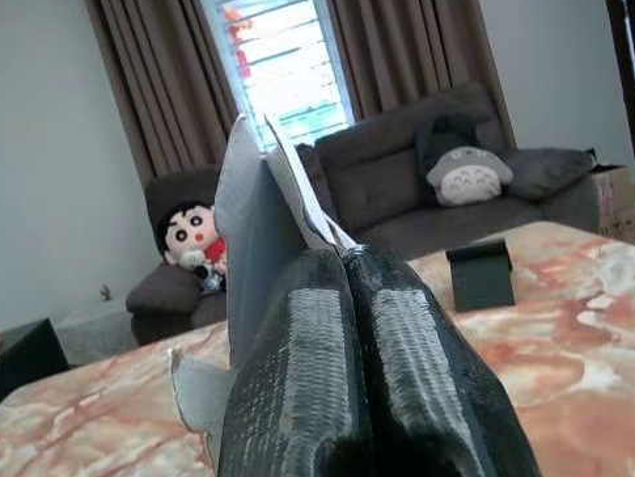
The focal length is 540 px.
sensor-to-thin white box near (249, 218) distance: 127 mm
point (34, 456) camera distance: 594 mm
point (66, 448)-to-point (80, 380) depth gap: 201 mm
